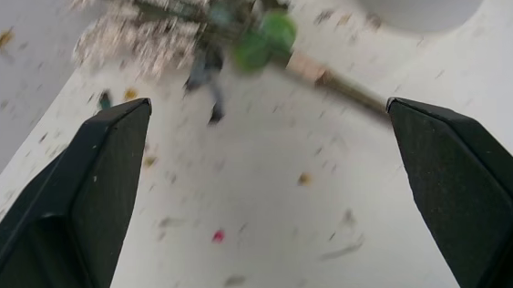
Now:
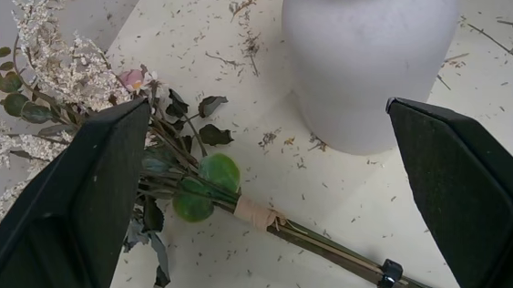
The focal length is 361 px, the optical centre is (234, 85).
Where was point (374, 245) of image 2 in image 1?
hidden
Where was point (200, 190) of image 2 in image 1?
[257, 43]
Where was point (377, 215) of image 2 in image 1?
[422, 86]
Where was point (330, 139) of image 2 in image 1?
[387, 14]
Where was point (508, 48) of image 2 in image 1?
out of view
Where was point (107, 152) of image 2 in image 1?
on the gripper
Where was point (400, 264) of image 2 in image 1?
hidden
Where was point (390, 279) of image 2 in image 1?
hidden
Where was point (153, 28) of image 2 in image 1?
out of view
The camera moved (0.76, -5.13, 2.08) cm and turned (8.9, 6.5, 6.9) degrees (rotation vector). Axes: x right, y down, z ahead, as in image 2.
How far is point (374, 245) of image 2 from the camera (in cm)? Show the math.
In image 1: hidden, so can't triangulate
Depth by eye ≈ 19.5 cm
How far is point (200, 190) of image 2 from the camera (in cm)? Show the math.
In image 1: (257, 43)
Lens distortion: small
With the camera's turn undone = (257, 43) rotated by (-8.9, -6.5, -6.9) degrees = (214, 99)
Disparity in y = 99 - 190 = -91 px
Pixels from centre = 99 - 85 = 14 px
Depth = (focal length · move down - pixels from centre · move ahead) / disparity = (361 · (-5.13) - 14 · 2.08) / (-91) = (-1851.93 - 29.12) / (-91) = -1881.05 / (-91) = 20.7 cm
